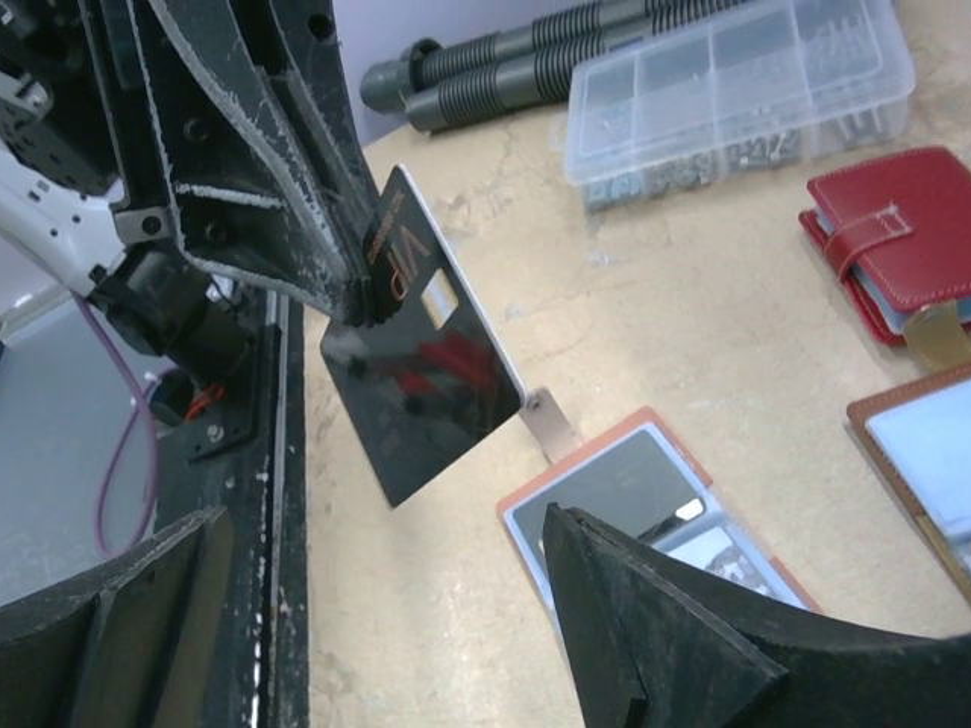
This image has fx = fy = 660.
Looking at the image, the light blue card seen at [950, 439] is positioned relative to the red wallet seen at [914, 234] in this vertical direction: down.
Carrying the light blue card seen at [950, 439] to the black card seen at [424, 375] means a horizontal move to the left in the frame.
In this photo, the way the black card seen at [424, 375] must go, left or right, to reach the red wallet seen at [914, 234] is right.
Pushing the red wallet seen at [914, 234] to the black card seen at [424, 375] moves it, in depth from the camera, closer
the depth move for the black card seen at [424, 375] to reach the light blue card seen at [950, 439], relative to the camera, is farther
The answer for where the black card seen at [424, 375] is vertically in the image relative to the red wallet seen at [914, 234] is down.
